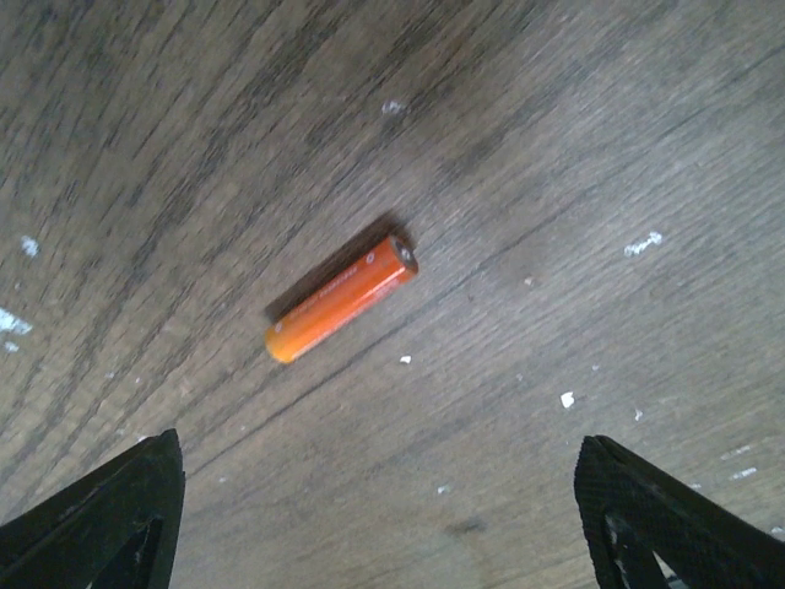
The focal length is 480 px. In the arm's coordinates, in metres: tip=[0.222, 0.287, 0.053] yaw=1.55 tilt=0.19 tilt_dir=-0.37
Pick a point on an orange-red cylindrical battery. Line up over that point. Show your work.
Orange-red cylindrical battery: at (388, 266)
Spot straight below the gripper: (407, 339)
Error right in the image ≈ -0.005 m
Error up in the image ≈ 0.028 m
Image right, in the arm's axes = (cos(yaw), sin(yaw)) = (cos(1.55), sin(1.55)) = (0.021, 1.000)
Image up, in the arm's axes = (-sin(yaw), cos(yaw)) = (-1.000, 0.021)
Move = error right × image right + error up × image up = -0.005 × (0.021, 1.000) + 0.028 × (-1.000, 0.021) = (-0.028, -0.004) m
Goal = tip + move = (0.222, 0.287) + (-0.028, -0.004) = (0.194, 0.283) m
Length of the move = √((-0.028)² + (-0.004)²) = 0.028 m
Lined up before the move (within 0.02 m)? 0.028 ≥ 0.02, so no
